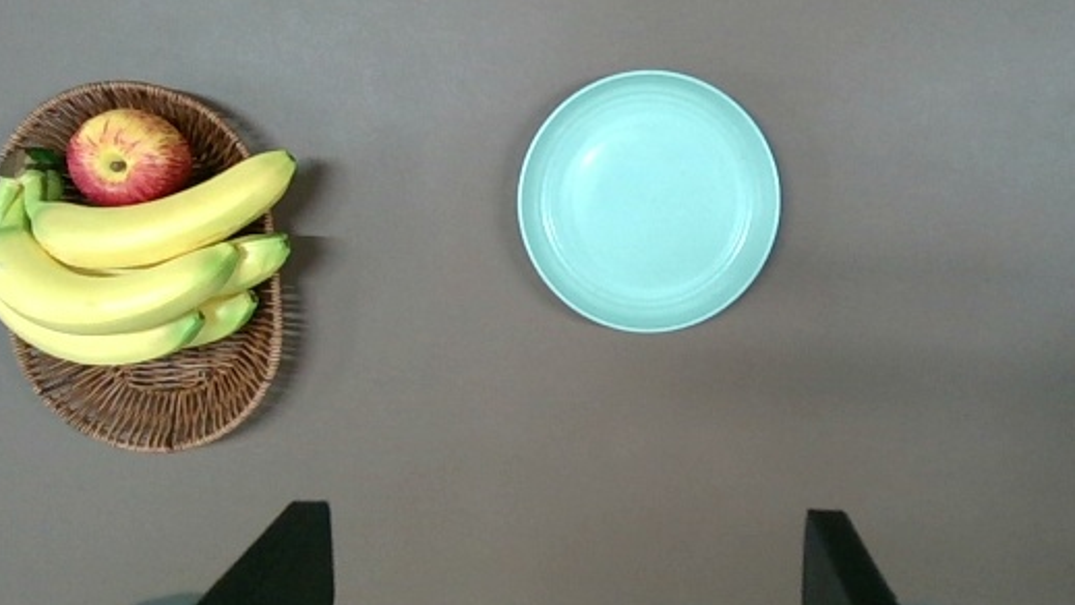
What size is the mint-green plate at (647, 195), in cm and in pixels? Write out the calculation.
True size ≈ 19.8 cm
Opposite edges: (518, 200), (779, 200)
Apparent size = 779 - 518 = 261 px
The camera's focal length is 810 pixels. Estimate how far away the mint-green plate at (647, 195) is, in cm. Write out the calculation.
Depth = focal length × true size / apparent size = 810 × 19.8 / 261 = 61.4 cm
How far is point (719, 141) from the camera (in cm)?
62.1
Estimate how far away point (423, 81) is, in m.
0.615
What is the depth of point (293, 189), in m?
0.621
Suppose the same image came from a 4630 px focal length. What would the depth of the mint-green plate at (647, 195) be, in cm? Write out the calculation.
Depth = focal length × true size / apparent size = 4630 × 19.8 / 261 = 351.2 cm
